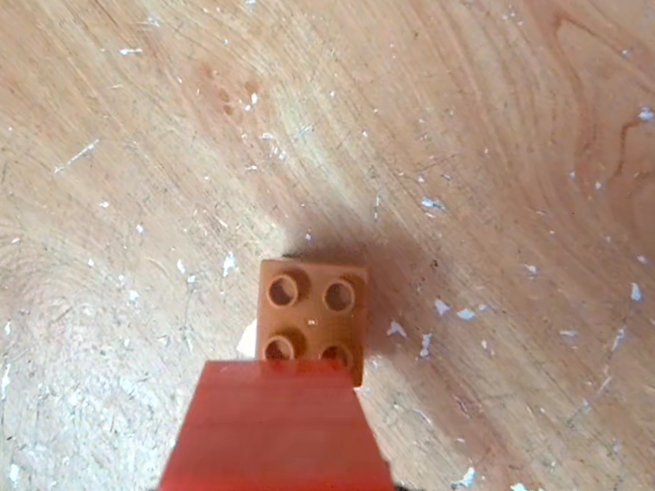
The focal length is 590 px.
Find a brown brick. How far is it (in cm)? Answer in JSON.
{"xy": [312, 314], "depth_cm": 17.3}
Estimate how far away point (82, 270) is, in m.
0.227
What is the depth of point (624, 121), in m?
0.200
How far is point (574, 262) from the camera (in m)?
0.199
